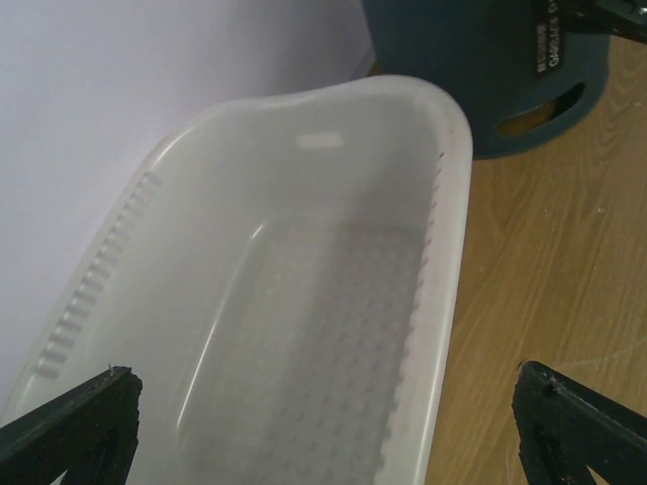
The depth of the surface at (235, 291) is 41.5 cm.
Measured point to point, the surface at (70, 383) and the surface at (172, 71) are 27.3 cm apart.
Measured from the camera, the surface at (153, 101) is 34.8 cm away.
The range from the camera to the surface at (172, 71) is 35.5 cm.
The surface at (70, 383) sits 29.1 cm from the camera.
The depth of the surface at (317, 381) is 34.3 cm.
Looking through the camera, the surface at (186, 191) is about 36.5 cm away.
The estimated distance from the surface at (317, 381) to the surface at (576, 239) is 24.5 cm.
